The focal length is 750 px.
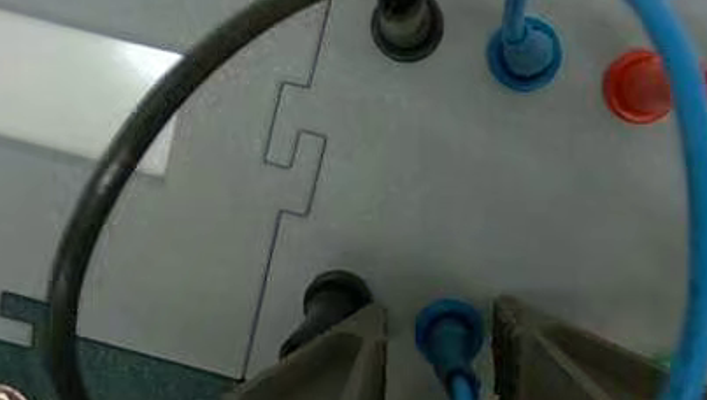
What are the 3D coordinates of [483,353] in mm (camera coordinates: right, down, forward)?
(26, 31, 149)

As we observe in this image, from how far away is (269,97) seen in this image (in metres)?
0.146

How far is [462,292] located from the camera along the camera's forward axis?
0.148 metres

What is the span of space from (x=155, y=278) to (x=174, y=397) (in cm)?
2.6

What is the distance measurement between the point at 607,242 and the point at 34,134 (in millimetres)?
116

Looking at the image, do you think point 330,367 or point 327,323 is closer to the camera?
point 330,367

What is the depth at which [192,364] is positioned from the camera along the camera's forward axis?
0.156 meters

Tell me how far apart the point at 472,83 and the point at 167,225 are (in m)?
0.067

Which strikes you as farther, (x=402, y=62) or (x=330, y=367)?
(x=402, y=62)

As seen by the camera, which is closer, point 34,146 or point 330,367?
point 330,367

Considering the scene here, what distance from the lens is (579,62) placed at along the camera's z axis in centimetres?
13.8

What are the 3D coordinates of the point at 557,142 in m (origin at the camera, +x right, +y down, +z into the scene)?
(0.039, -0.011, 0.141)

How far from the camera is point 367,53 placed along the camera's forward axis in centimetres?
14.3

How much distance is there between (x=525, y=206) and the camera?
144 millimetres

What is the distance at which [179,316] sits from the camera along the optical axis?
0.155 metres

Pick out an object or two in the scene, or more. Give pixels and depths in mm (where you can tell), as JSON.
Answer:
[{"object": "black plug", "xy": [335, 295], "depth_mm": 147}, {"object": "black wire", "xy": [81, 232]}]

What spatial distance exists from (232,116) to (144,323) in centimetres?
4.7

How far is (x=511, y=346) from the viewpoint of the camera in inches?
4.88
